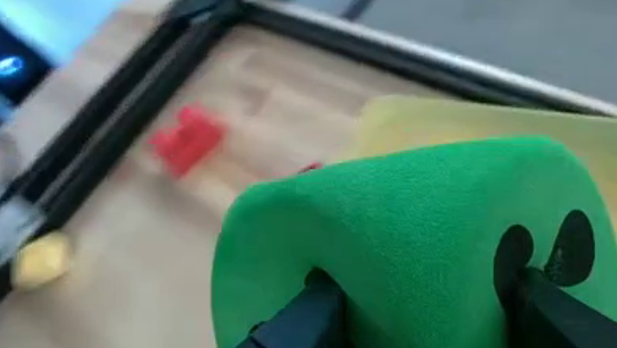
the surface at (489,97) / the green black-dotted die located at (418,230) distance (meters): 0.36
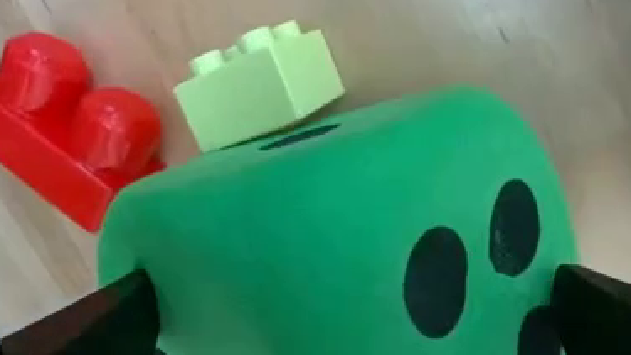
the pale green block located at (263,74) / the glossy red studded block located at (61,127) distance (meters): 0.08
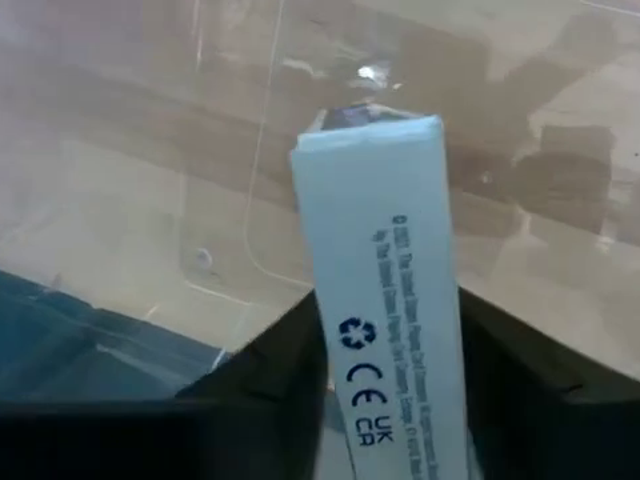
the white card box located at (376,254) / the surface at (102,86) distance (meters): 0.13
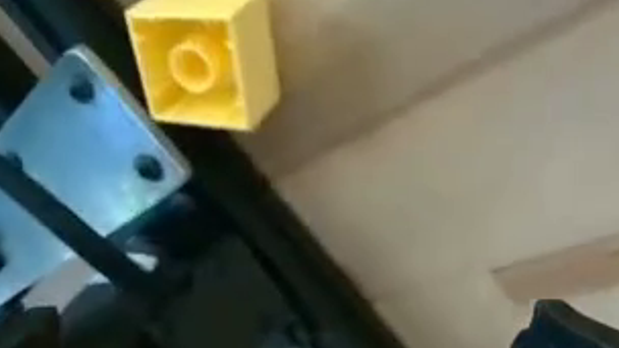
the surface at (106,151) / the yellow block located at (204,53) distance (meters): 0.05
